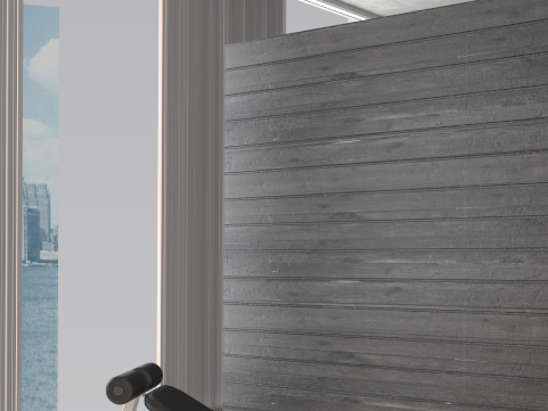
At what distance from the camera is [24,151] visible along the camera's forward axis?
1317 inches

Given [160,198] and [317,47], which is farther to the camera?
[160,198]

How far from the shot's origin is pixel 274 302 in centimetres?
473

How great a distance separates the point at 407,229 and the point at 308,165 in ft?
1.93

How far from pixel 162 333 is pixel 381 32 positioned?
1.90 metres

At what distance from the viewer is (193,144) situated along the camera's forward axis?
5.47 m

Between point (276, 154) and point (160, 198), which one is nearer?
point (276, 154)

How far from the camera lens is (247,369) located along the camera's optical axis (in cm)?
480

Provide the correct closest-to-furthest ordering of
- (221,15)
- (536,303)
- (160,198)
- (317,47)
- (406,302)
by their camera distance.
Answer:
(536,303) < (406,302) < (317,47) < (160,198) < (221,15)

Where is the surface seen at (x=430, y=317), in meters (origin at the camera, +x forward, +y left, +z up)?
(4.25, -0.65, -0.47)

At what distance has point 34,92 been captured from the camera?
1328 inches

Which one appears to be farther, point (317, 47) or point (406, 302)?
point (317, 47)

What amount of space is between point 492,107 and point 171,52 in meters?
1.90

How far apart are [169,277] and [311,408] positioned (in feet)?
3.78

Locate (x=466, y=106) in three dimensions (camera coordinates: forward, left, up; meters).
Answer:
(4.22, -0.78, 0.40)

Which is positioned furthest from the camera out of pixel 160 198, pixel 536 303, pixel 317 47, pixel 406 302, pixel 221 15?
pixel 221 15

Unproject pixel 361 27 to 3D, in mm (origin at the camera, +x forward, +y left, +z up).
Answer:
(4528, -379, 773)

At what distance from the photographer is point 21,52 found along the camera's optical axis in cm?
453

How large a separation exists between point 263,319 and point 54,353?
98.3 feet

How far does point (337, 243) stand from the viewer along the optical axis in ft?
14.9

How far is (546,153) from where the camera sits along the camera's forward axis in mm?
4010

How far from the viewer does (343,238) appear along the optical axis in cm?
452

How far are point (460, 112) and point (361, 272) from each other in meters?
0.80
